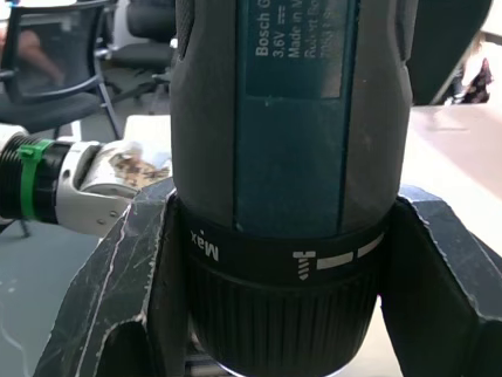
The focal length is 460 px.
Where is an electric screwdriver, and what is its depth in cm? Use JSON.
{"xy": [296, 0], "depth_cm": 5.8}
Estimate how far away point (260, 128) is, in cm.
6.3
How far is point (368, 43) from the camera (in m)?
0.061
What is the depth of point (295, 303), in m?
0.072
